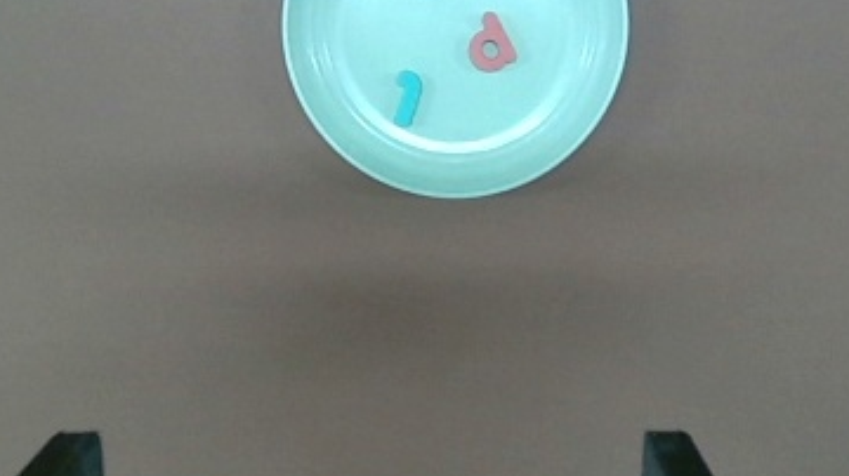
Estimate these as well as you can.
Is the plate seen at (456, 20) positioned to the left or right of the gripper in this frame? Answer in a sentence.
To grasp the plate, the jaws have to slide right.
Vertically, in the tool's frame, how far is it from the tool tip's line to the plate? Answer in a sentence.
From the hand camera's perspective, the plate is offset from the gripper centerline by 8.0 cm up.
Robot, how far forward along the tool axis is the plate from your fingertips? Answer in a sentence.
The remaining forward travel before the fingers are even with the plate is 38.6 cm.
